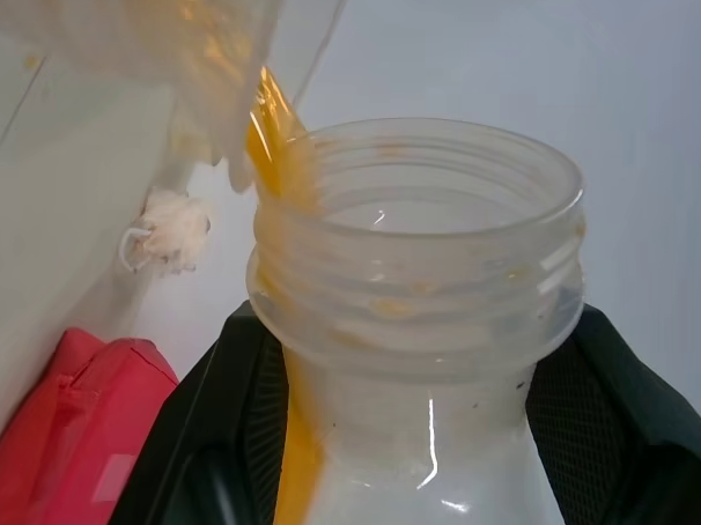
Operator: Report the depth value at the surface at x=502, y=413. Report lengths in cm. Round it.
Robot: around 8 cm
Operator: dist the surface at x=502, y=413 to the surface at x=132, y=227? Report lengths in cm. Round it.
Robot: around 51 cm
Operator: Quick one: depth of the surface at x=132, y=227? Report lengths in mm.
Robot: around 504 mm
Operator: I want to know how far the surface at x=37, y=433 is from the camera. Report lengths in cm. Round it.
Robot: around 39 cm
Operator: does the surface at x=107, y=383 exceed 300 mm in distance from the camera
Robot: yes
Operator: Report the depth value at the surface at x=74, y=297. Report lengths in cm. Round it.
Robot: around 42 cm
